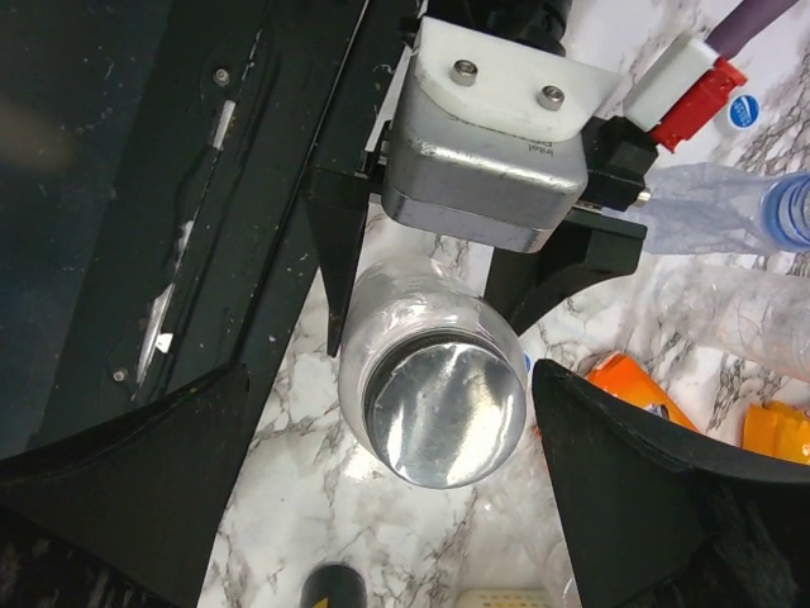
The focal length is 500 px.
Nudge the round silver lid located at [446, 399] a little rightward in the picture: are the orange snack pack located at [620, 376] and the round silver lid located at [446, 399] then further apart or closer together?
closer together

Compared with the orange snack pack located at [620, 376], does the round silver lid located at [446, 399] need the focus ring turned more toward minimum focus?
yes

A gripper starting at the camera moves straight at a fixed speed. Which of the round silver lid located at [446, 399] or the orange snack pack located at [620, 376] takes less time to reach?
the round silver lid

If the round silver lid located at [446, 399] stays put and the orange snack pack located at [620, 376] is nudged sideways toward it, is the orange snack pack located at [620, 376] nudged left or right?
left

